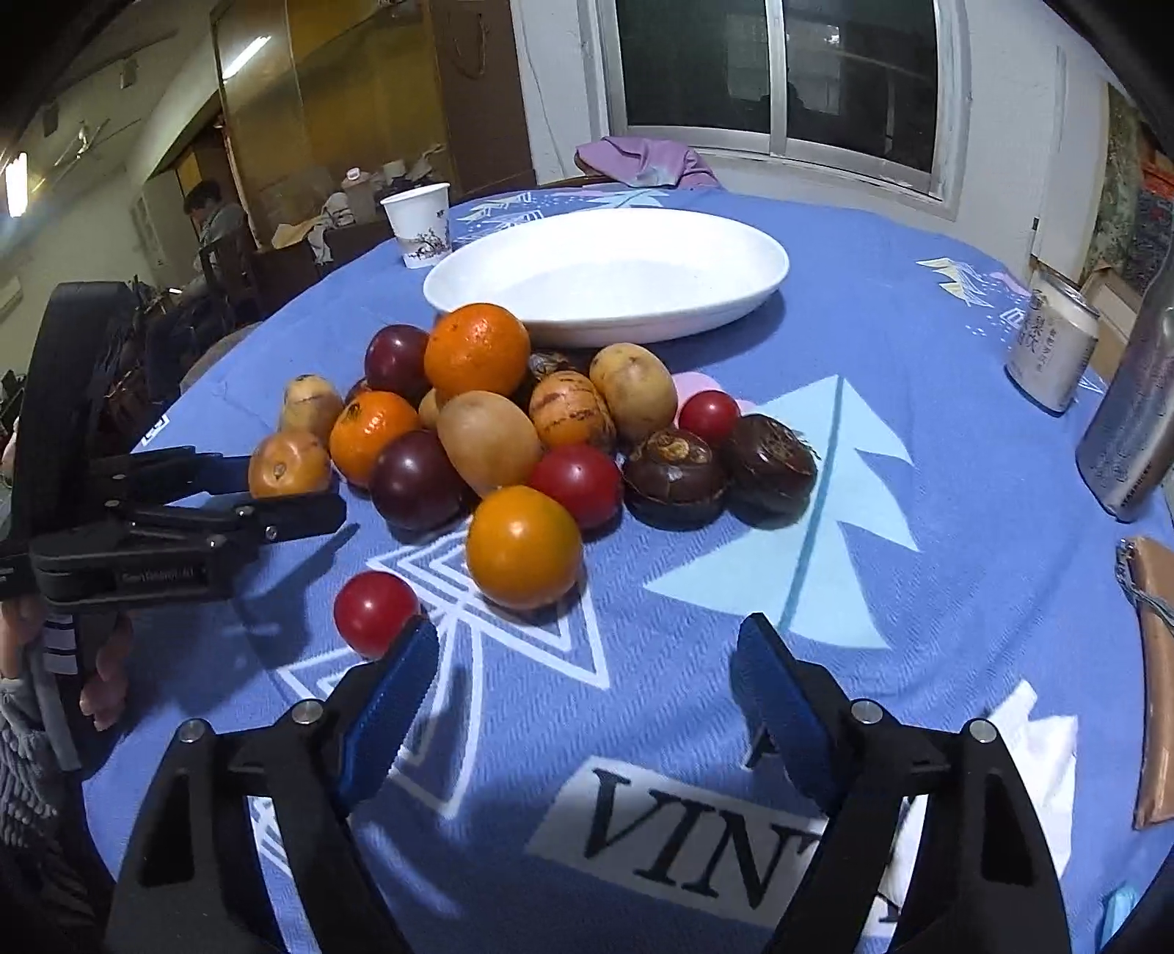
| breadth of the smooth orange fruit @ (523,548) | 3.6 centimeters |
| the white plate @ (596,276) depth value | 32.1 centimeters |
